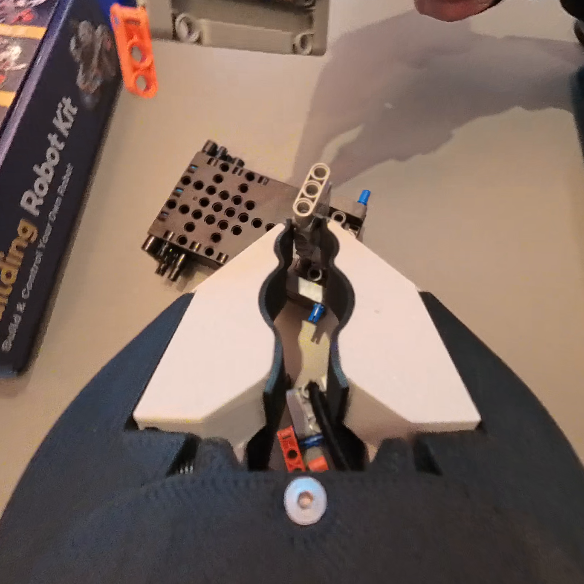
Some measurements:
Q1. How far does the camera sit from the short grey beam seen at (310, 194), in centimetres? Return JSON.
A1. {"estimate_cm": 12.5}

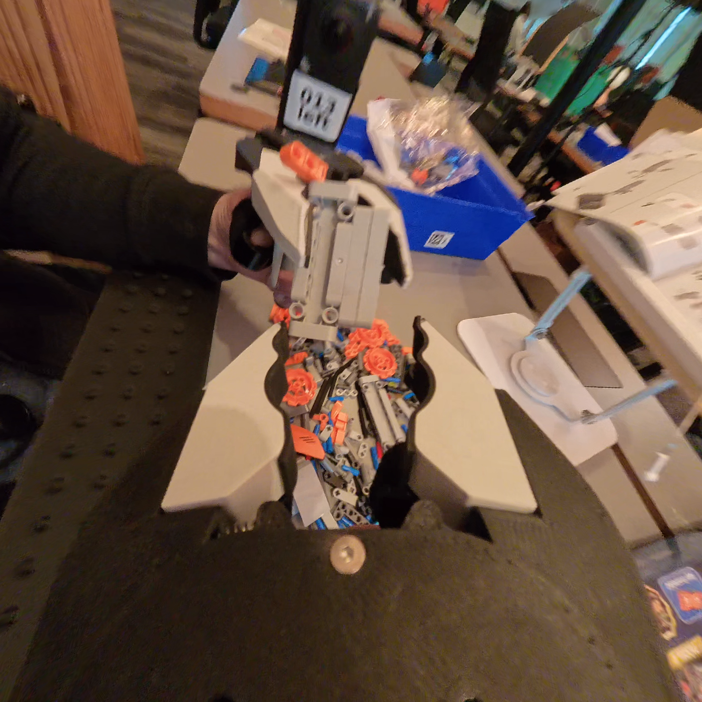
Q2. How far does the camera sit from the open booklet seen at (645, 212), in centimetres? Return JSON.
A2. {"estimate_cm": 27.3}

